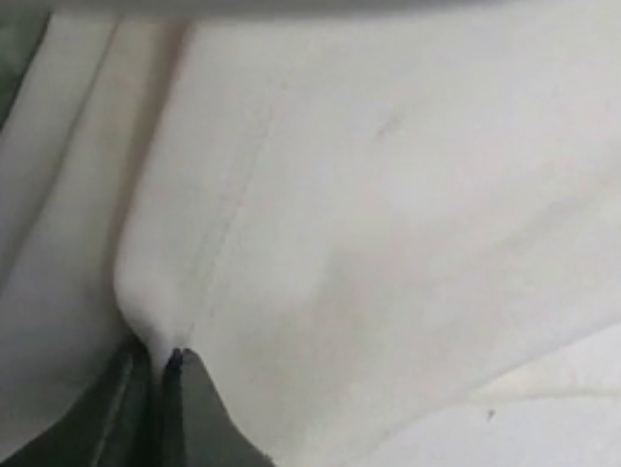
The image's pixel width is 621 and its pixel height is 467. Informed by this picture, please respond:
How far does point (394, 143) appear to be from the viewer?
0.158 m

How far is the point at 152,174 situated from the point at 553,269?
9.3 cm

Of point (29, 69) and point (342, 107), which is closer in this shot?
point (29, 69)

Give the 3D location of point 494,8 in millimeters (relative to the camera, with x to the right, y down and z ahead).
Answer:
(29, -37, 157)

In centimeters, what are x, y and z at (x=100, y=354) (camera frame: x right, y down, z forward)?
(-3.3, 1.9, 14.5)

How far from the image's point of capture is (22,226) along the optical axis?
0.415 ft

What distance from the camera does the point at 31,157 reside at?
123 millimetres

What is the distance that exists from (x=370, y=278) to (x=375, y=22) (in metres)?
0.047

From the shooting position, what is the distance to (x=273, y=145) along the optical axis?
144 mm

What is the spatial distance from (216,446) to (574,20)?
0.107 m

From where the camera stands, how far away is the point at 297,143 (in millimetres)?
146

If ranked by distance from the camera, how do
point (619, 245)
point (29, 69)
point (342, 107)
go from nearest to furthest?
point (29, 69), point (342, 107), point (619, 245)

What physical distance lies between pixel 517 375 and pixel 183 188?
10.1 centimetres

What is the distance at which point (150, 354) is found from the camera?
0.450ft

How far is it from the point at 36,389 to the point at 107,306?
17mm

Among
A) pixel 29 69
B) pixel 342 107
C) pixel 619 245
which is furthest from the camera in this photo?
pixel 619 245

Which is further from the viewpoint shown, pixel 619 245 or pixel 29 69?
pixel 619 245

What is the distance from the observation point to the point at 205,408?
113mm

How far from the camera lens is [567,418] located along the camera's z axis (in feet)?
0.755

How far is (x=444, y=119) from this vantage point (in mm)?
162

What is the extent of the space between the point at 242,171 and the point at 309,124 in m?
0.013

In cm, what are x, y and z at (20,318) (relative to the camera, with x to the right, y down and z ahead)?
(-4.3, 1.3, 13.3)
